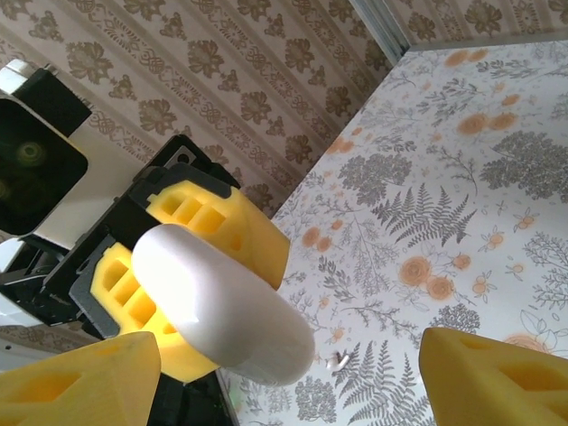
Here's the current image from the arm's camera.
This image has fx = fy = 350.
Work out which of point column 408, row 151 and point column 545, row 389 is closer to the camera. Answer in JSON.
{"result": "point column 545, row 389"}
Give the range difference of point column 403, row 119 relative to point column 237, row 326. Use cm. Answer in JSON.
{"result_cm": 54.3}
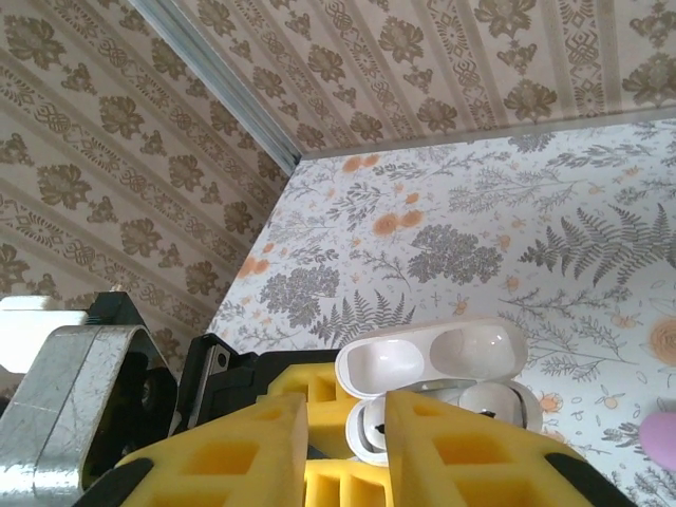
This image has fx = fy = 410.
Work out which of point column 398, row 23 and point column 51, row 355 is closer to the camera. Answer in JSON.
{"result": "point column 51, row 355"}
Give the range difference of point column 467, row 200 relative to point column 391, row 354. Use cm. Answer in JSON.
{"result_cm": 42.6}
